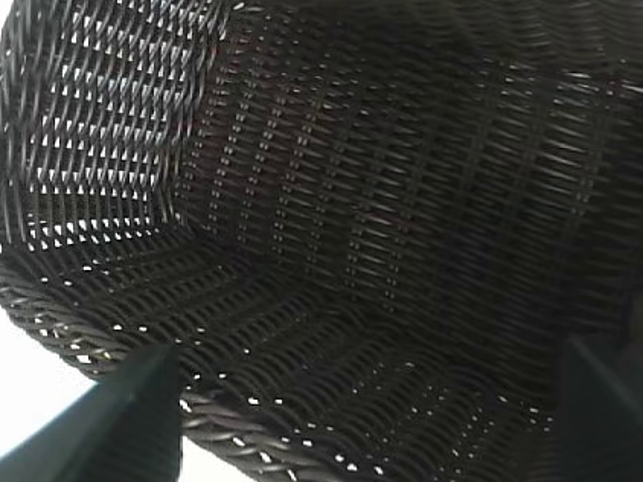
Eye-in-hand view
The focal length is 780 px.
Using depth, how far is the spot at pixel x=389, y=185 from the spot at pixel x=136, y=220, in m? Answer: ~0.128m
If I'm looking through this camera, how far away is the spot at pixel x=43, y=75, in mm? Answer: I'd estimate 334mm.
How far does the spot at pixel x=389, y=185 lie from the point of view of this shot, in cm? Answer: Roughly 33.7cm from the viewpoint.
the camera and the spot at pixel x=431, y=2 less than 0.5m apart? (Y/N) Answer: Y
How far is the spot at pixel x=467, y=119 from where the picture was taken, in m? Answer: Roughly 0.325m.
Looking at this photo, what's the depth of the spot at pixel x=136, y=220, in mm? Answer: 383mm from the camera.
